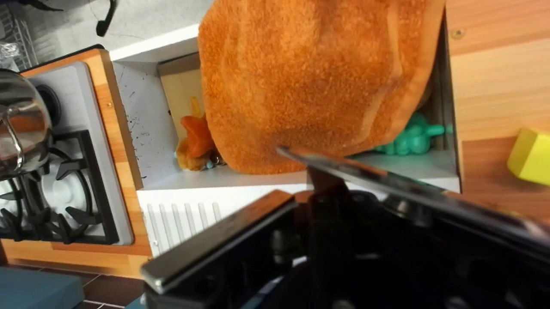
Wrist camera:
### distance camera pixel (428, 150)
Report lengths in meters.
Close to 0.29m.

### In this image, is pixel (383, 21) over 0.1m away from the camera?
Yes.

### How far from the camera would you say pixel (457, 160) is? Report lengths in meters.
I'd say 0.23m.

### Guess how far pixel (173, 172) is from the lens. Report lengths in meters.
0.43m or so.

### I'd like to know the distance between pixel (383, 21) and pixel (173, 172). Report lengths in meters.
Straight line: 0.32m.

